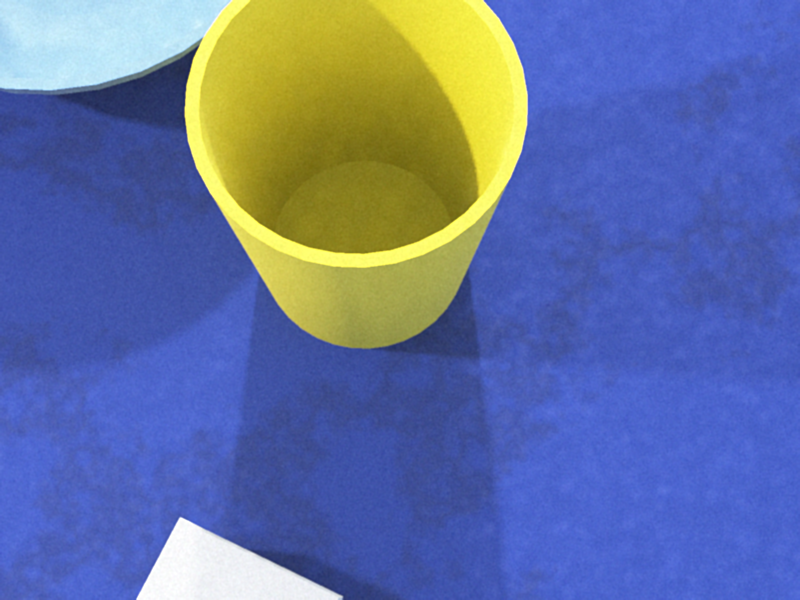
If I'm looking through this camera, how far away is the cup at (358,151)?
a: 364 millimeters
b: 660 millimeters

b

Give me the range from the camera to the point at (662,538).
a: 637 millimeters
b: 1055 millimeters

a

How far do you reckon the cup at (358,151) is from the point at (447,190)?
a: 81 millimeters
b: 27 millimeters
c: 47 millimeters
d: 16 millimeters

b

Depth reading at the point at (447,190)?
a: 652 millimeters
b: 1002 millimeters

a

Say how far the point at (689,450) is from the point at (662,538).
a: 101 millimeters
b: 25 millimeters
c: 50 millimeters
d: 204 millimeters

b

